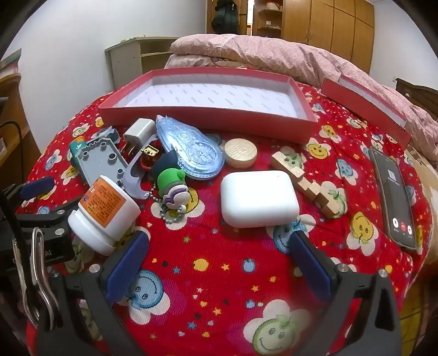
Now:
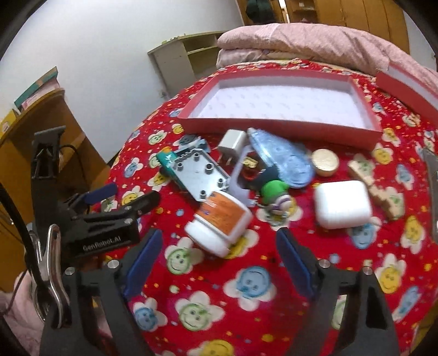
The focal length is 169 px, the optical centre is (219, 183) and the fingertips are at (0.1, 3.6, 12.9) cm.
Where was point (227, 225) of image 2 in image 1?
[102, 214]
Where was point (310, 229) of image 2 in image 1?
[214, 228]
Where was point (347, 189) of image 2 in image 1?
[264, 180]
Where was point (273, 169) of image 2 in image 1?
[171, 156]
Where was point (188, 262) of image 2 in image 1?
[80, 260]
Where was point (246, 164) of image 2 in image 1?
[146, 152]
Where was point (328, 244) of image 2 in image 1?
[237, 246]
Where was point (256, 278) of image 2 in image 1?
[145, 285]
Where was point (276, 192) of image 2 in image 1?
[170, 182]
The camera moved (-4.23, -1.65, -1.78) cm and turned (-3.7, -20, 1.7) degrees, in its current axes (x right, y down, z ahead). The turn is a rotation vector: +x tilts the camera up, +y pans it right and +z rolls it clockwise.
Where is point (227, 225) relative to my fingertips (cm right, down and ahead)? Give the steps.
In image 1: (102, 214)
Lens distortion: too large to triangulate
Estimated depth: about 12.1 cm
Right of the camera = (x - centre x) * depth / focal length = (227 - 219) * 12.1 / 169 = 0.6 cm
Down from the camera = (y - centre y) * depth / focal length = (225 - 183) * 12.1 / 169 = 3.0 cm
From the fingertips = (right, down, depth) - fingertips = (0.6, 3.0, 12.1) - (0.1, 3.6, 12.9) = (0.5, -0.6, -0.8) cm
Would the fingertips close on that exact spot? yes
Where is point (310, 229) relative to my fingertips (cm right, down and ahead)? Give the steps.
In image 1: (214, 228)
Lens distortion: too large to triangulate
Estimated depth: about 12.7 cm
Right of the camera: about 7.9 cm
Down from the camera: about 4.0 cm
From the fingertips = (right, down, depth) - fingertips = (7.9, 4.0, 12.7) - (0.1, 3.6, 12.9) = (7.8, 0.4, -0.2) cm
Would the fingertips close on that exact spot? no
